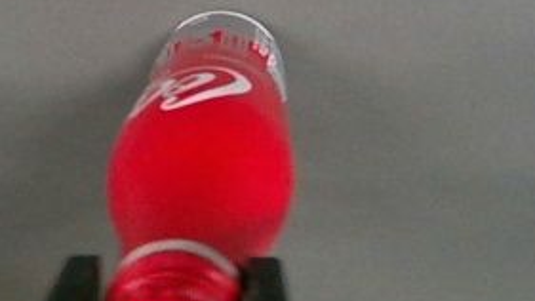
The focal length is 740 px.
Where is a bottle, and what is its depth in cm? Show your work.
Pixel: (200, 166)
Opposite edges: (111, 213), (283, 221)
Size in the image = √((283 − 111)² + (221 − 213)²) = 172 px
True size ≈ 4.1 cm
Depth = focal length × true size / size in the image = 740 × 4.1 / 172 = 17.6 cm
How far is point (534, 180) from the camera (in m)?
0.324
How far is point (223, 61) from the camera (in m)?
0.226
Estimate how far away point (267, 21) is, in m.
0.306
